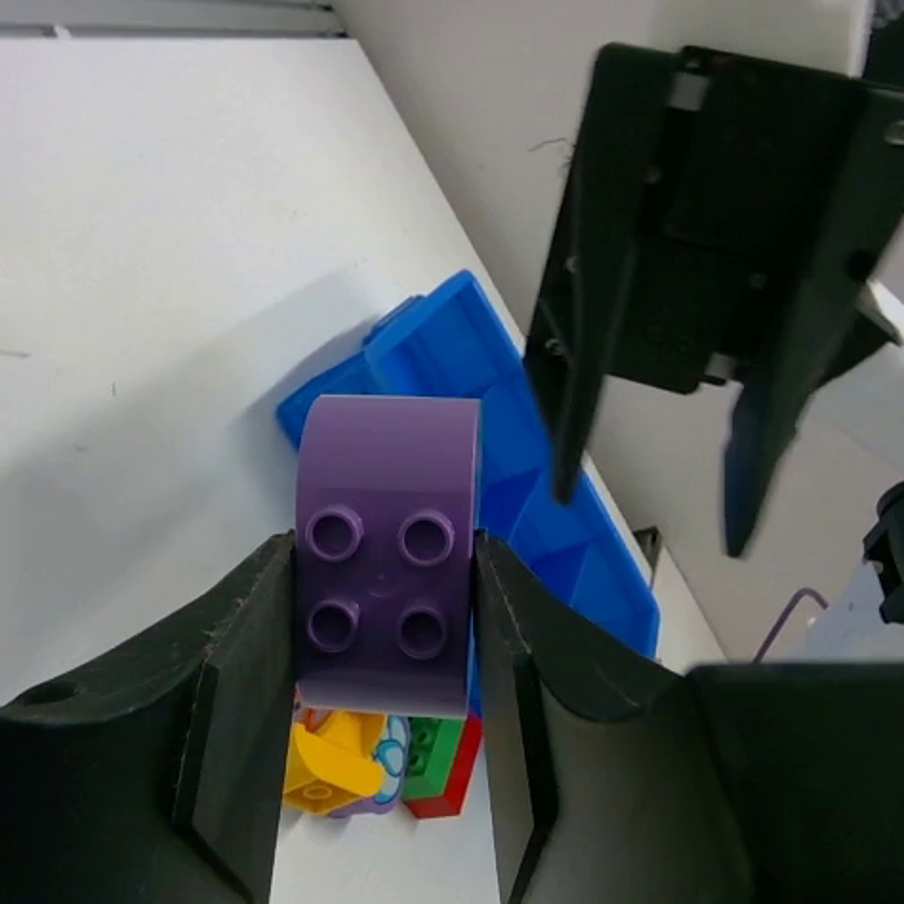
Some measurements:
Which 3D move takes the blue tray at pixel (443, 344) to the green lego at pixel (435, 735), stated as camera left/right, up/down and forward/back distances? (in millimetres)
10 to the left, 256 down, 161 back

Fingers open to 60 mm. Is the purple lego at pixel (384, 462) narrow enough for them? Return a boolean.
true

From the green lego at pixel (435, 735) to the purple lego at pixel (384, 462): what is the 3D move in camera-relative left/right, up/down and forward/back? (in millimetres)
16 to the left, 163 up, 310 back

